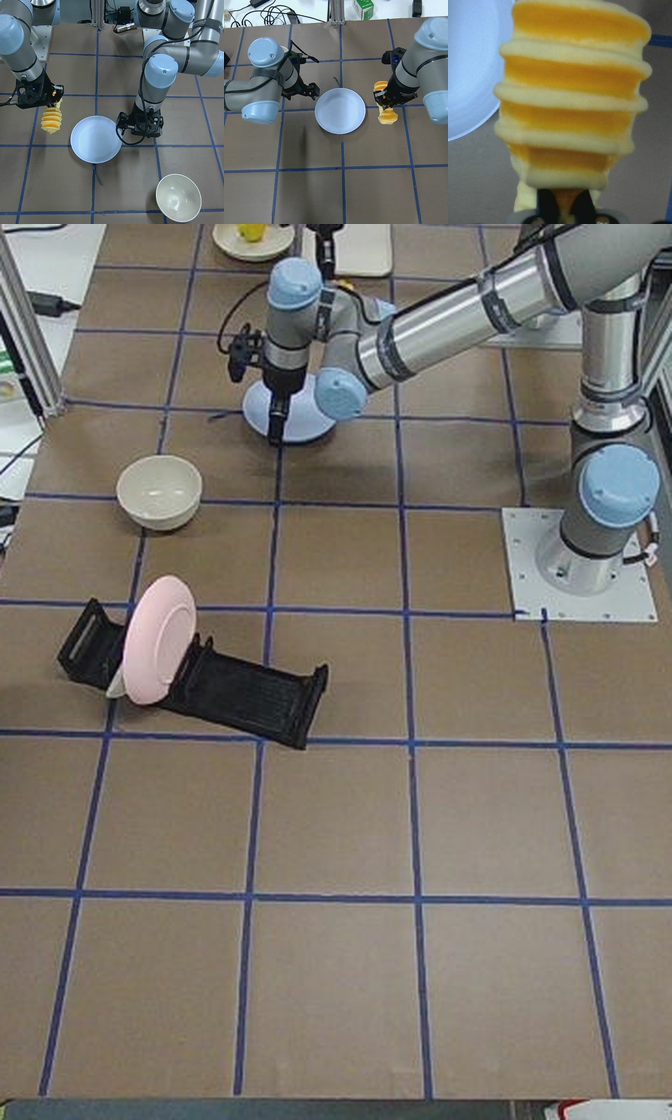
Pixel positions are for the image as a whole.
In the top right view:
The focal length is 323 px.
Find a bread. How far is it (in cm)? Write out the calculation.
Pixel: (574, 93)
Opposite edges: (496, 95), (641, 95)
Size in the image = 641 - 496 = 145 px
Actual size ≈ 6.0 cm
Depth = focal length * actual size / size in the image = 323 * 6.0 / 145 = 13.4 cm
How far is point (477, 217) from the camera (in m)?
0.337
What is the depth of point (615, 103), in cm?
12.7
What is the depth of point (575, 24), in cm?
12.4
